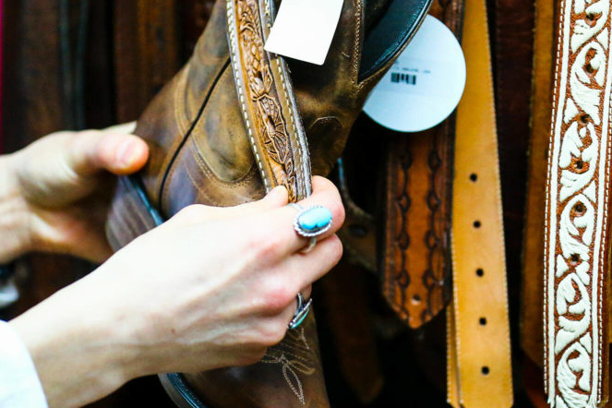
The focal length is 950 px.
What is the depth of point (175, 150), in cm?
50.8
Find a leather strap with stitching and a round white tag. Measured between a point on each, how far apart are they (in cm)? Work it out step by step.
Leather strap with stitching: pixel (476, 233), depth ≈ 52.8 cm
Round white tag: pixel (421, 82), depth ≈ 51.5 cm
Gap across the image ≈ 8.9 cm
Depth gap = 52.8 - 51.5 = 1.3 cm
Total distance = √(gap across the image² + depth gap²) = √(8.9² + 1.3²) = 9.0 cm
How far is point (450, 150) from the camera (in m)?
0.524
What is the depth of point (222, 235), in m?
0.415
